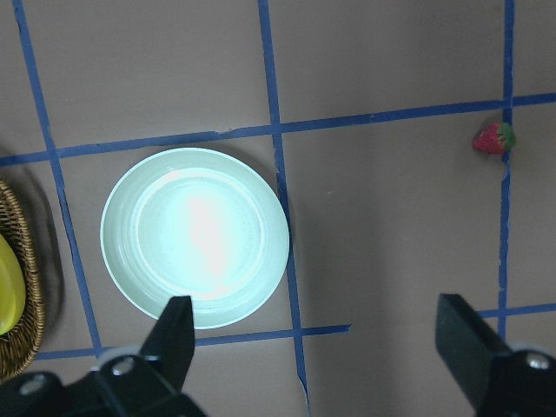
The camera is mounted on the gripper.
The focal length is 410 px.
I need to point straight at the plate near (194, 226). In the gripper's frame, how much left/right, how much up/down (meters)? left 0.116 meters, then down 0.040 meters
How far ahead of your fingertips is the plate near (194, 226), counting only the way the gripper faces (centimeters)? 27.7 centimeters
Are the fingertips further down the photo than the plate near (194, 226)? yes
